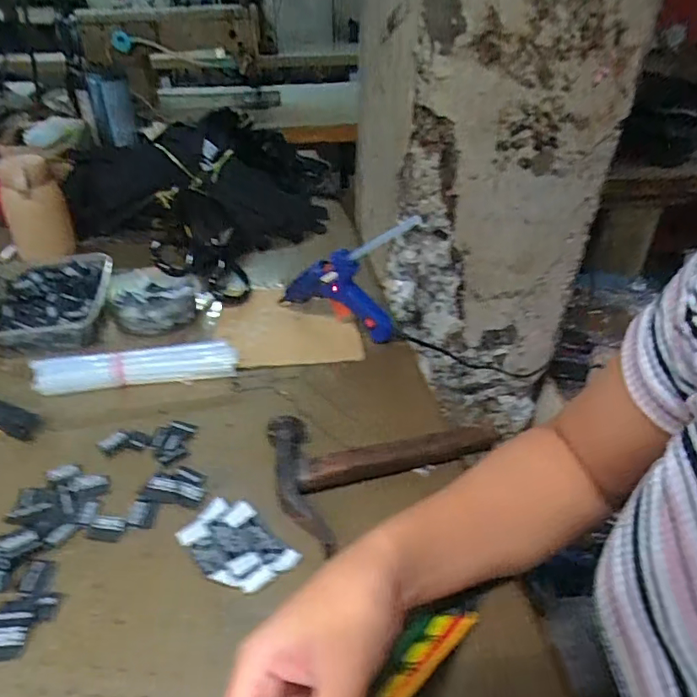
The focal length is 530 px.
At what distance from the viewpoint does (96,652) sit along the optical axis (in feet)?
1.040

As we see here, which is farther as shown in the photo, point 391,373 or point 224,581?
point 391,373

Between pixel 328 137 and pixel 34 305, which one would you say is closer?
pixel 34 305

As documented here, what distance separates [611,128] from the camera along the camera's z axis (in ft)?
1.709

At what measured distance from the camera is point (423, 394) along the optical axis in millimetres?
528

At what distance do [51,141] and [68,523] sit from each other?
0.833 m

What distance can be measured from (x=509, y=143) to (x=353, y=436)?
0.319 m

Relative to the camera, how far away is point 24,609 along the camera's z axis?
334mm

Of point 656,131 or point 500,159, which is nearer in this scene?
point 500,159

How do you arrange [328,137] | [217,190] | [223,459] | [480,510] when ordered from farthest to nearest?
[328,137] > [217,190] > [223,459] > [480,510]

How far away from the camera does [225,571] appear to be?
1.151 ft

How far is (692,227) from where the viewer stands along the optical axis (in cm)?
111.8

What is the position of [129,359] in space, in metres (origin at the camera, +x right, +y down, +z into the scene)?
(-0.212, 0.011, 0.514)

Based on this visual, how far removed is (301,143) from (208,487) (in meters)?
1.008

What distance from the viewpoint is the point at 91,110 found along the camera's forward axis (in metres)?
1.062

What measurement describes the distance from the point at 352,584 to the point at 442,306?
0.426 m

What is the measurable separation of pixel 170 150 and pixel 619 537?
81.6 cm

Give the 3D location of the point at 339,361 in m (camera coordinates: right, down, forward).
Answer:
(-0.009, 0.014, 0.558)

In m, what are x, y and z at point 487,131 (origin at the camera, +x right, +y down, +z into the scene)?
(0.132, -0.207, 0.504)

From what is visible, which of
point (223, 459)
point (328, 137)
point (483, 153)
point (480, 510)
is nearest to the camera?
point (480, 510)

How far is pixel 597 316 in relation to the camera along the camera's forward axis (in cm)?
85.5

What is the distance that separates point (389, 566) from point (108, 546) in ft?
0.725

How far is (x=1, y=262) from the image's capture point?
2.434ft
